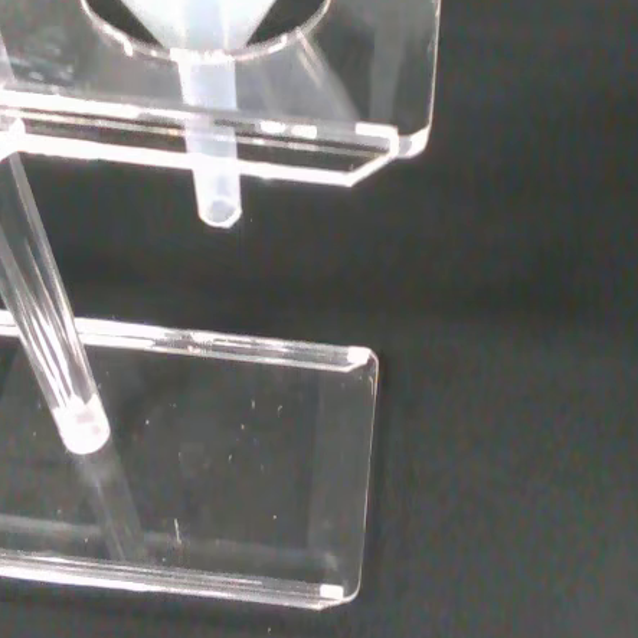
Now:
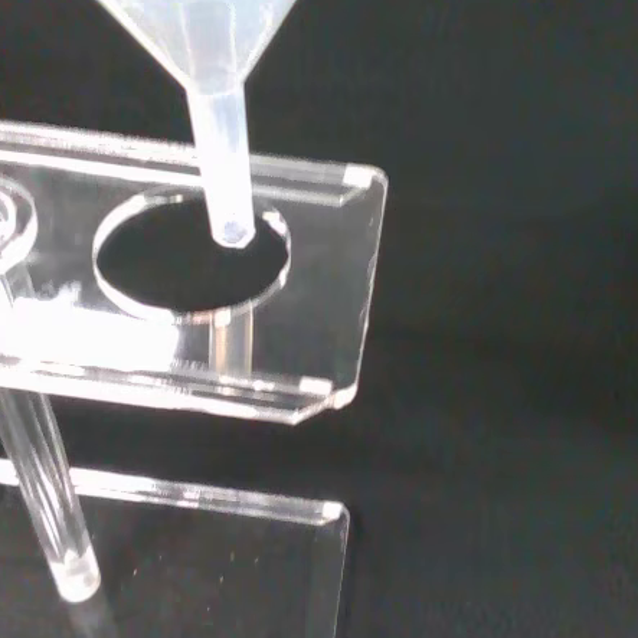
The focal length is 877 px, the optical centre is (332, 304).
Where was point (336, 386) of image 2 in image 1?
[403, 131]
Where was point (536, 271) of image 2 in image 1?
[573, 103]
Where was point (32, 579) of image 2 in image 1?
[37, 436]
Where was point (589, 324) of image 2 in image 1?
[633, 158]
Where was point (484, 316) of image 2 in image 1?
[517, 152]
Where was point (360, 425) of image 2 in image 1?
[385, 269]
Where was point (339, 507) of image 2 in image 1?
[366, 352]
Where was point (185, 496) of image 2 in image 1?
[196, 343]
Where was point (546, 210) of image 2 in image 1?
[582, 39]
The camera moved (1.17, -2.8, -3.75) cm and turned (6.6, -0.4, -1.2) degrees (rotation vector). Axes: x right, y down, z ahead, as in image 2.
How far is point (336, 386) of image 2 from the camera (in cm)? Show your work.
Match in image 1: (403, 131)
Lens distortion: small
With the camera's turn undone = (403, 131) rotated by (-6.6, 0.4, 1.2) degrees = (411, 236)
Disparity in y = 236 - 386 = -150 px
Pixels from centre = 236 - 304 = -68 px
Depth = (focal length * move down - pixels from centre * move ahead) / disparity = (877 * (-2.8) - (-68) * (-3.75)) / (-150) = (-2455.6 - 255) / (-150) = -2710.6 / (-150) = 18.1 cm
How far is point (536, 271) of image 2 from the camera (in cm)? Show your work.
Match in image 1: (573, 103)
Lens distortion: small
With the camera's turn undone = (573, 103) rotated by (-6.6, 0.4, 1.2) degrees = (578, 212)
Disparity in y = 212 - 271 = -59 px
Pixels from centre = 212 - 304 = -92 px
Depth = (focal length * move down - pixels from centre * move ahead) / disparity = (877 * (-2.8) - (-92) * (-3.75)) / (-59) = (-2455.6 - 345) / (-59) = -2800.6 / (-59) = 47.5 cm
